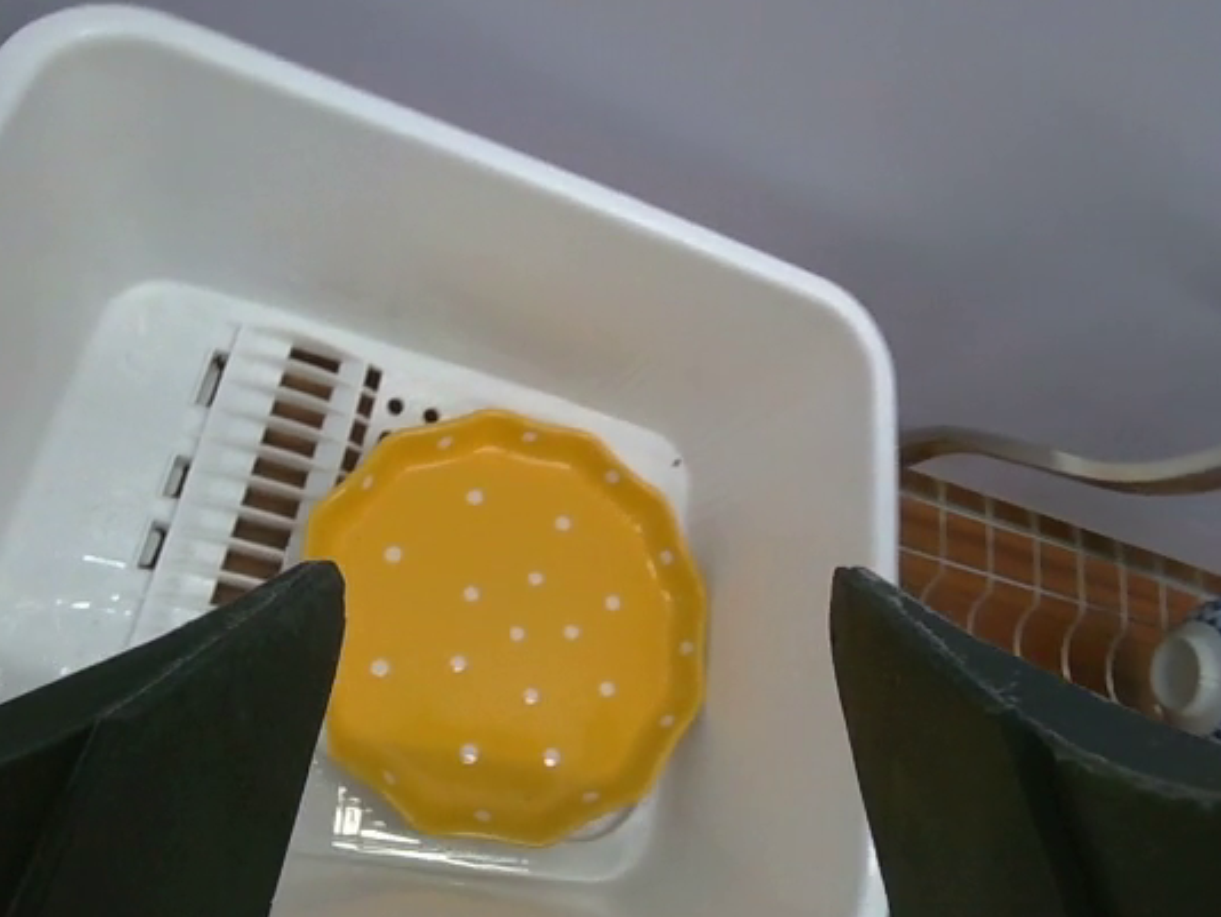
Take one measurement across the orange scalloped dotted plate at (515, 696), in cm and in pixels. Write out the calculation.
Real size ≈ 19.3 cm
Edges: (488, 412), (535, 843)
Size in pixels = √((535 - 488)² + (843 - 412)²) = 434 px
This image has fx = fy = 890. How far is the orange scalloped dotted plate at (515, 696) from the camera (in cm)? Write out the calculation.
Distance from the camera = focal length · real size / size in pixels = 890 · 19.3 / 434 = 39.6 cm
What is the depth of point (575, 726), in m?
0.40
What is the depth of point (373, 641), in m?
0.38
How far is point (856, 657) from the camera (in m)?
0.13
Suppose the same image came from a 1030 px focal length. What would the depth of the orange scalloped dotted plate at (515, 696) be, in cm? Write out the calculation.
Distance from the camera = focal length · real size / size in pixels = 1030 · 19.3 / 434 = 45.8 cm
